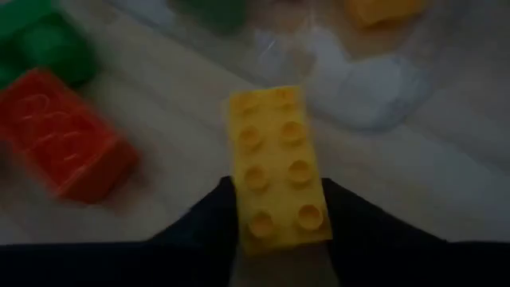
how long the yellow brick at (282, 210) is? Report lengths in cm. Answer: Approximately 5.7 centimetres.
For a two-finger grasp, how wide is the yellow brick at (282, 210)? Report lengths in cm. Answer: Approximately 2.9 centimetres.
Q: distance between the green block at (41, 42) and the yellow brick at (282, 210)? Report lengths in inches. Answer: Approximately 4.8 inches.
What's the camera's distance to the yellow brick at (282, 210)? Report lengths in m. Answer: Approximately 0.084 metres.
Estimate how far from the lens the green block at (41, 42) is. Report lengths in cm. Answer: Approximately 10.9 centimetres.
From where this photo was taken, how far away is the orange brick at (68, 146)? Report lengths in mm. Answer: Approximately 90 millimetres.
